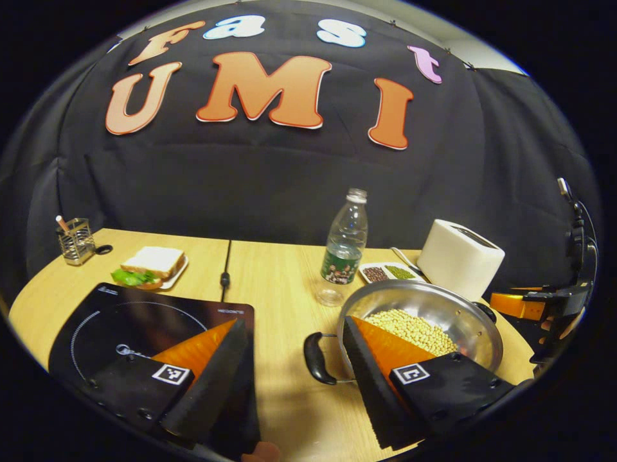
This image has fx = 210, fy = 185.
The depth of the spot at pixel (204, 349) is 0.090 m.
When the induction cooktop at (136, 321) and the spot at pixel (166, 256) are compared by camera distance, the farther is the spot at pixel (166, 256).
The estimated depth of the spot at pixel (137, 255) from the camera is 0.313 m.
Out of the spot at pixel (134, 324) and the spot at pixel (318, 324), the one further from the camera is the spot at pixel (318, 324).
